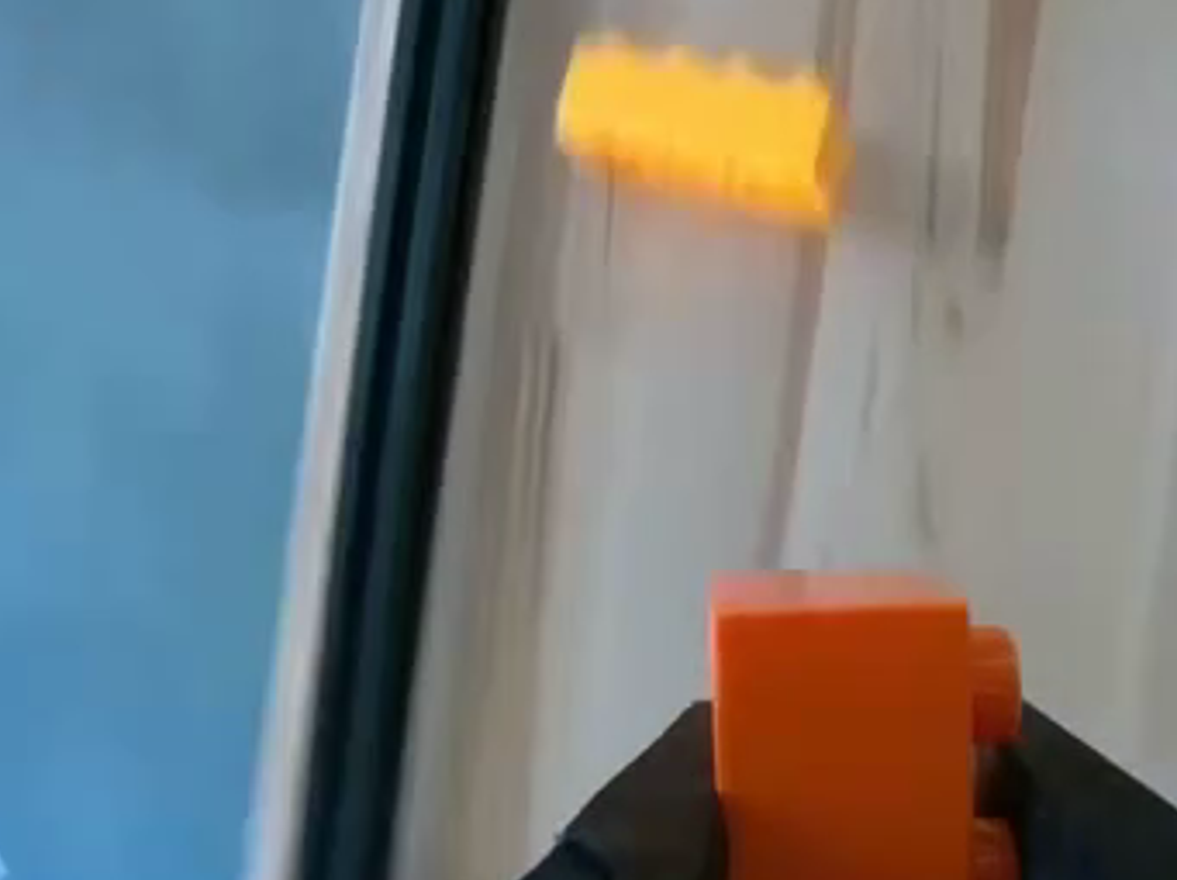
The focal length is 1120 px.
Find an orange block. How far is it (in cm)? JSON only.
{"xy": [833, 747], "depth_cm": 8.5}
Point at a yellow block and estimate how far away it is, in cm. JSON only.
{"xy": [702, 115], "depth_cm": 25.4}
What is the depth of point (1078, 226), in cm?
26.4
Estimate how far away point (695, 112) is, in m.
0.255
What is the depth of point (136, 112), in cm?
137.9
